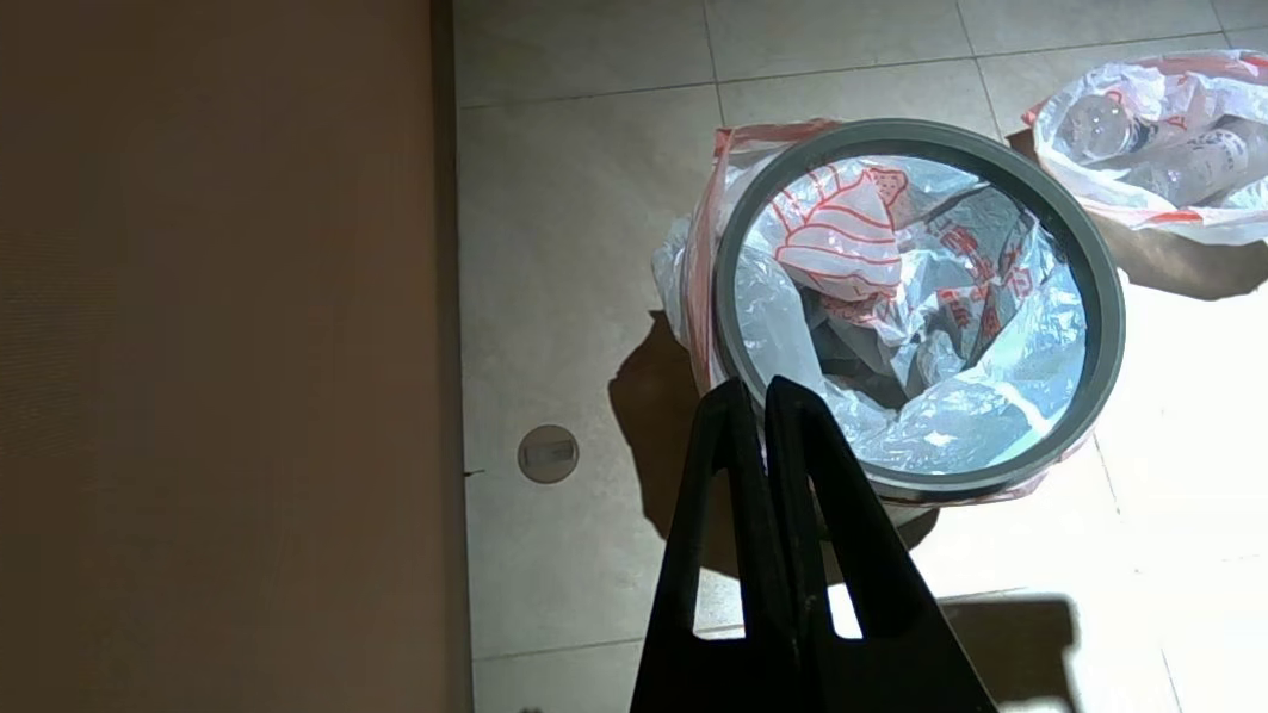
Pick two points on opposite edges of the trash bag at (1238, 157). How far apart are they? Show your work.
Physical size ≈ 17.8 cm
Endpoints: (1238, 50), (1238, 243)
Size in the image = 243 - 50 = 193 px
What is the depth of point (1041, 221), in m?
0.522
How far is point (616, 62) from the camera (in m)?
0.890
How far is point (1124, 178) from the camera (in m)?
0.782
